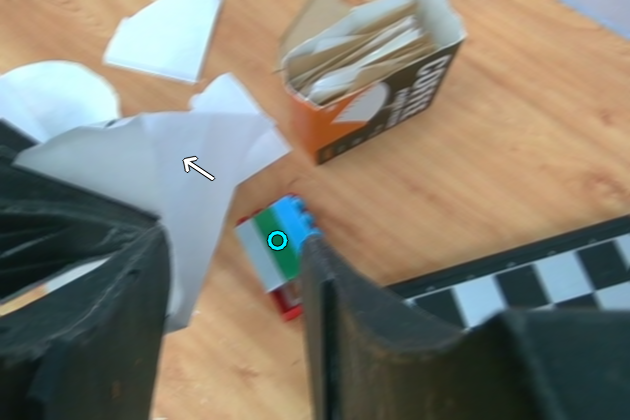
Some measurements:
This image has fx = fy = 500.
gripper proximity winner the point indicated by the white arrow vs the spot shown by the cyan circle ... point indicated by the white arrow
